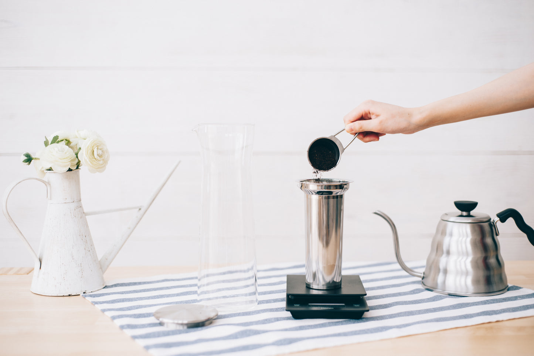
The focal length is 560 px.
pixel <97, 164> distance from viewpoint:
90.1 centimeters
the metal lid @ <186, 316> camera depth:
78.0 centimeters
distance camera to the glass carafe @ <227, 218>:
82.0 centimeters
the stainless steel filter @ <323, 231> distance to camera:
83.4 centimeters
the metal scoop @ <326, 151> depth:
91.4 centimeters
lens-to-digital kitchen scale @ <325, 299> distance:
81.0 centimeters
depth to pixel <44, 283>:
90.1 centimeters
distance camera to pixel <311, 266>:
84.0 centimeters
